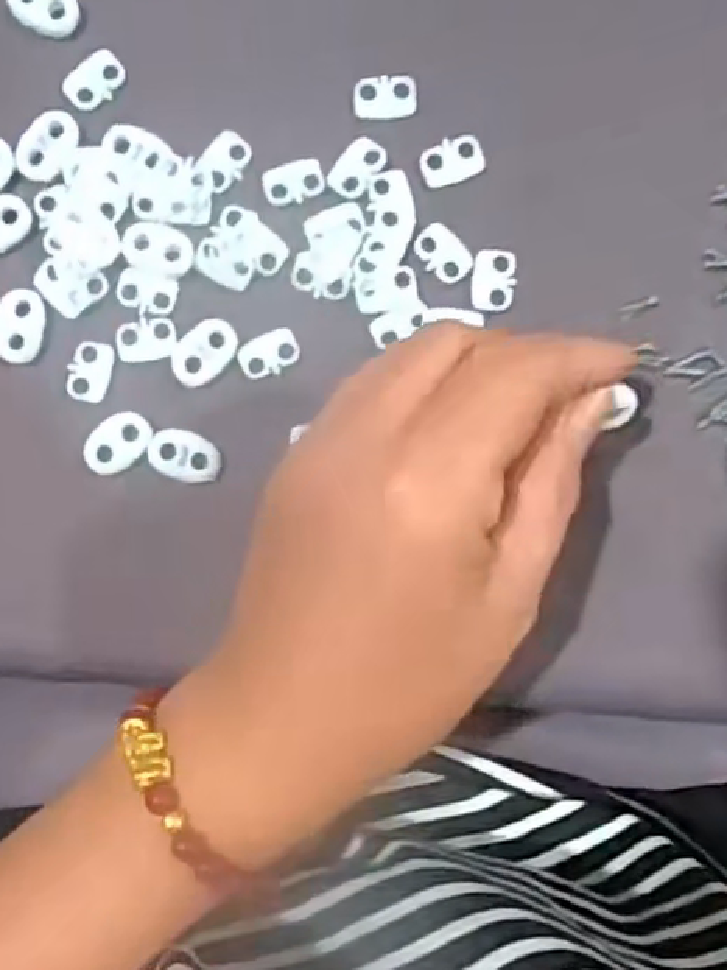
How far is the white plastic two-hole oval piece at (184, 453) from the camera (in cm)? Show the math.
Endpoints: (146, 455), (220, 455)
Actual size ≈ 2.3 cm
Size in the image = 220 - 146 = 74 px
Focal length ≈ 1010 px
Distance from the camera = focal length * actual size / size in the image = 1010 * 2.3 / 74 = 31.4 cm
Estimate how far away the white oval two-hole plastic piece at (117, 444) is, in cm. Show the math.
Endpoints: (91, 470), (143, 417)
Actual size ≈ 2.3 cm
Size in the image = sqrt((143 - 91)^2 + (470 - 417)^2) = 74 px
Distance from the camera = focal length * actual size / size in the image = 1010 * 2.3 / 74 = 31.4 cm
